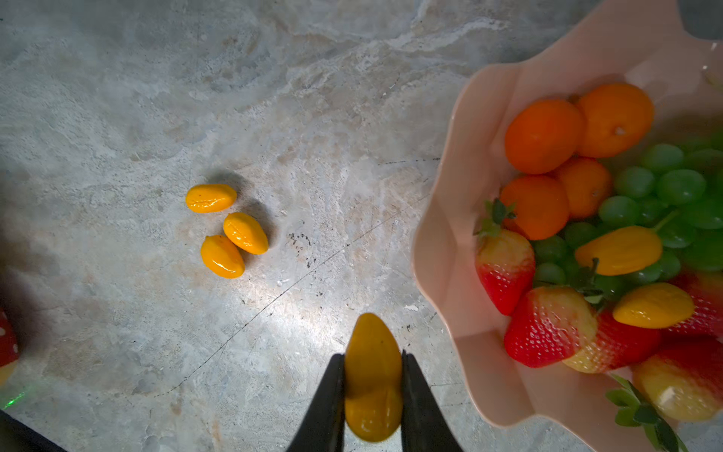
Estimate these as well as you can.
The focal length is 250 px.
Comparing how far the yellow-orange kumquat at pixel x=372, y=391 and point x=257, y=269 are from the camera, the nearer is the yellow-orange kumquat at pixel x=372, y=391.
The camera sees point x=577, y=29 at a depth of fourteen centimetres.
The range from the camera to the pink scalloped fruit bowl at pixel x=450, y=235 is seventeen centimetres.
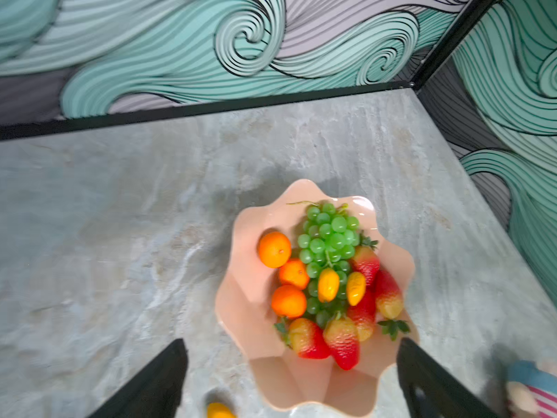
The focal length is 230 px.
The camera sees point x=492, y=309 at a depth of thirty-nine centimetres.
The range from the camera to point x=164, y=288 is twenty-nine centimetres.
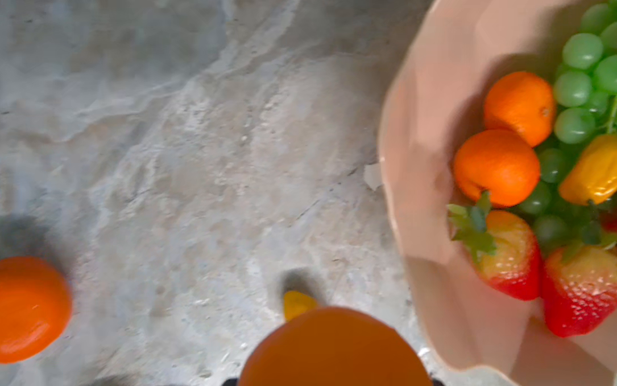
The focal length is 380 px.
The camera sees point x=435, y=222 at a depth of twenty-one centimetres.
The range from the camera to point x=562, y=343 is twenty-two centimetres.
